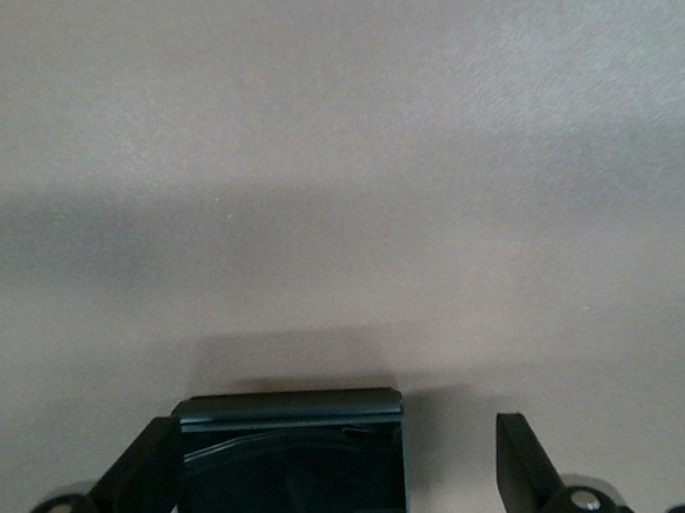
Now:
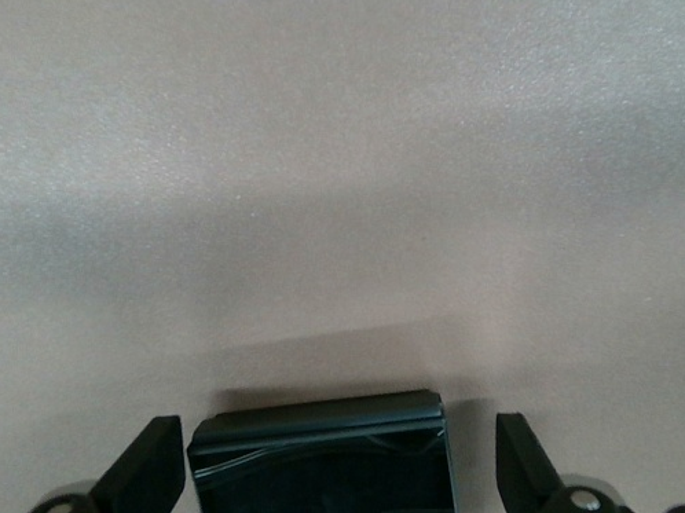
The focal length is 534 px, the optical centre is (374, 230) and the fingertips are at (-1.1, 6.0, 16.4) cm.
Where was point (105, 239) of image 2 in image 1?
[90, 233]
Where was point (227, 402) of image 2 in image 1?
[201, 388]
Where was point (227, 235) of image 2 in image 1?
[205, 234]
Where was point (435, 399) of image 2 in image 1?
[398, 395]
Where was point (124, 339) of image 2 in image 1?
[104, 326]
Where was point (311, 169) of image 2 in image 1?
[285, 177]
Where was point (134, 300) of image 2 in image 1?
[115, 290]
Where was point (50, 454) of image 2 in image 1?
[31, 434]
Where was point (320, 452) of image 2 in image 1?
[289, 445]
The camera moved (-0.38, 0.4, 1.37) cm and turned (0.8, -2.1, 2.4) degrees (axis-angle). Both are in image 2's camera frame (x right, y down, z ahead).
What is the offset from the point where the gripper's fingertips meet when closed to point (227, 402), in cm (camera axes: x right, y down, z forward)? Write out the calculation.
Same point in image 1: (201, 388)
Lens distortion: small
With the camera's turn undone = (201, 388) rotated by (-0.8, 2.1, -2.4) degrees = (229, 401)
Shift in x = 229 - 227 = 2 px, too small to triangulate
Estimated depth: about 15.7 cm
Right of the camera = (x - centre x) * depth / focal length = (227 - 374) * 15.7 / 534 = -4.3 cm
Down from the camera = (y - centre y) * depth / focal length = (402 - 230) * 15.7 / 534 = 5.1 cm
Offset = (right, down, depth) - fingertips = (-4.3, 5.1, 15.7) - (-1.1, 6.0, 16.4) = (-3.2, -0.9, -0.7) cm
Between the fingers? maybe
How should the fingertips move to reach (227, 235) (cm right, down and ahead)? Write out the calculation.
Same point in image 1: (205, 234)
Lens distortion: small
With the camera's turn undone = (205, 234) rotated by (-0.8, 2.1, -2.4) degrees = (227, 248)
Shift in y = 248 - 235 = 13 px
Pixels from centre = 248 - 230 = 18 px
Depth = (focal length * move down - pixels from centre * move ahead) / shift = (534 * 0.4 - 18 * 1.37) / 13 = (213.6 - 24.66) / 13 = 188.94 / 13 = 14.5 cm
Right of the camera = (x - centre x) * depth / focal length = (227 - 374) * 14.5 / 534 = -4.0 cm
Down from the camera = (y - centre y) * depth / focal length = (235 - 230) * 14.5 / 534 = 0.1 cm
Offset = (right, down, depth) - fingertips = (-4.0, 0.1, 14.5) - (-1.1, 6.0, 16.4) = (-2.9, -5.9, -1.9) cm
Between the fingers? no
